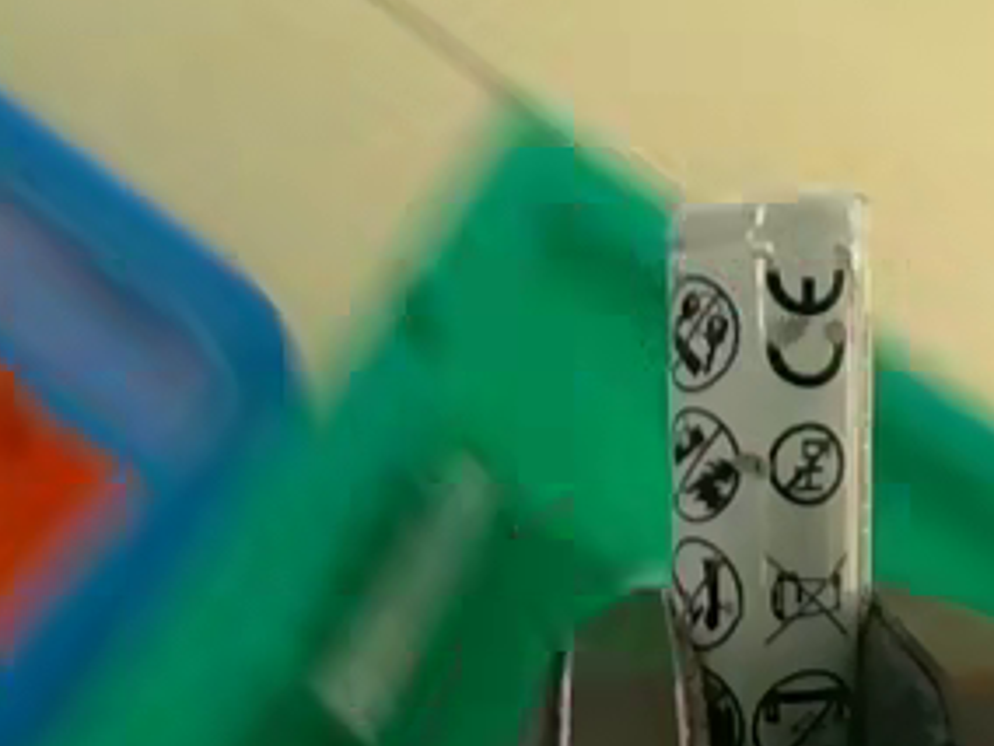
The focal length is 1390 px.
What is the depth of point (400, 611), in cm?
20.8
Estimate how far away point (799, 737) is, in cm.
9.1
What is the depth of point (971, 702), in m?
0.08
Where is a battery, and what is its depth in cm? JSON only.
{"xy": [768, 534], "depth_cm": 9.0}
